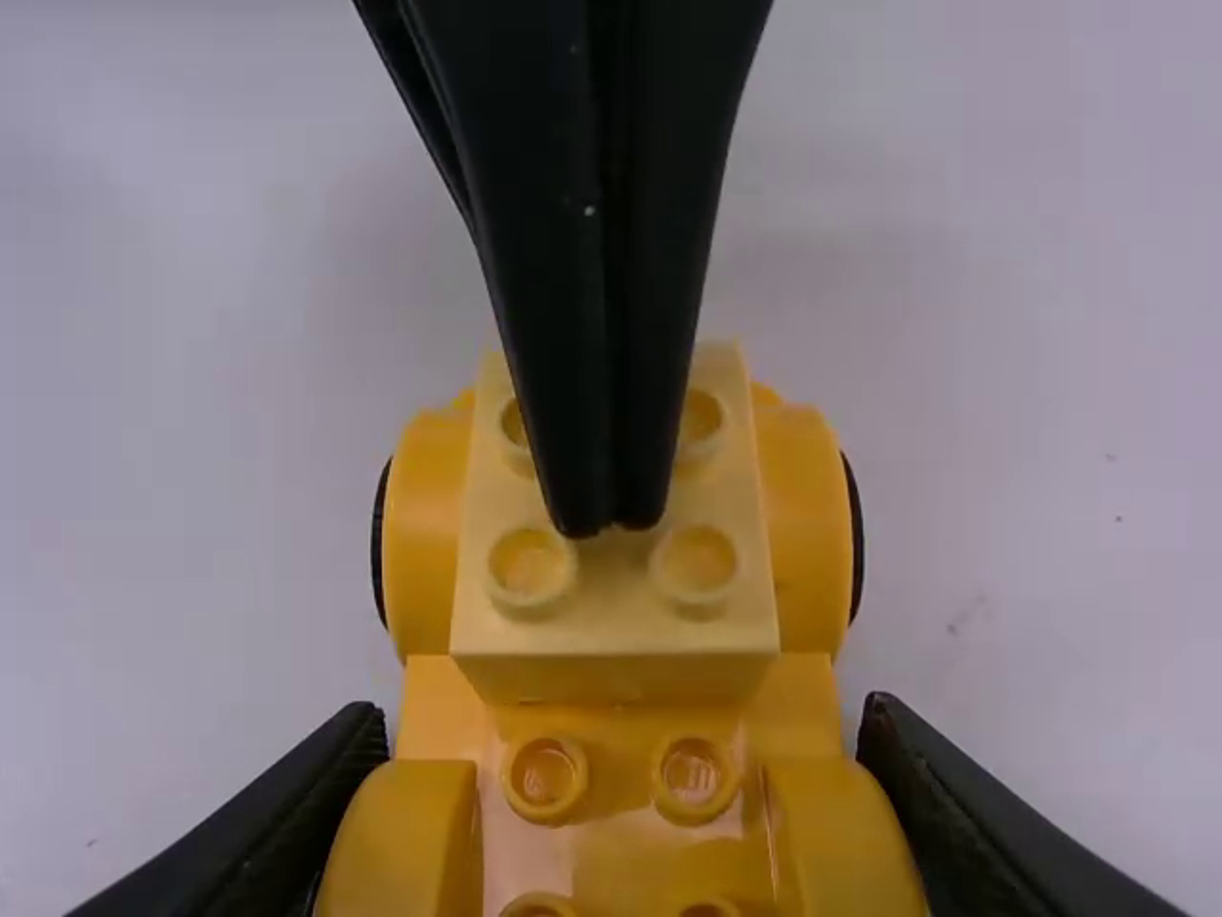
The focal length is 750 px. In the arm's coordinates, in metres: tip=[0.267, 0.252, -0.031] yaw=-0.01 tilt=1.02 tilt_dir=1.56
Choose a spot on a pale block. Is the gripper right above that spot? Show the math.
Pale block: at (615, 661)
Spot straight below the gripper: (618, 741)
Error right in the image ≈ 0.000 m
Error up in the image ≈ 0.001 m
Image right, in the arm's axes = (cos(yaw), sin(yaw)) = (cos(-0.01), sin(-0.01)) = (1.000, -0.010)
Image up, in the arm's axes = (-sin(yaw), cos(yaw)) = (0.010, 1.000)
Move = error right × image right + error up × image up = 0.000 × (1.000, -0.010) + 0.001 × (0.010, 1.000) = (0.000, 0.001) m
Goal = tip + move = (0.267, 0.252) + (0.000, 0.001) = (0.267, 0.253) m
Distance to move = √(0.000² + 0.001²) = 0.001 m
Lined up (within 0.02 m)? 0.001 < 0.02, so yes
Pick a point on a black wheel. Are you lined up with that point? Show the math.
Black wheel: at (858, 537)
Spot straight below the gripper: (618, 741)
Error right in the image ≈ 0.031 m
Error up in the image ≈ 0.021 m
Image right, in the arm's axes = (cos(yaw), sin(yaw)) = (cos(-0.01), sin(-0.01)) = (1.000, -0.010)
Image up, in the arm's axes = (-sin(yaw), cos(yaw)) = (0.010, 1.000)
Move = error right × image right + error up × image up = 0.031 × (1.000, -0.010) + 0.021 × (0.010, 1.000) = (0.031, 0.021) m
Goal = tip + move = (0.267, 0.252) + (0.031, 0.021) = (0.298, 0.273) m
Distance to move = √(0.031² + 0.021²) = 0.037 m
Lined up (within 0.02 m)? 0.037 ≥ 0.02, so no
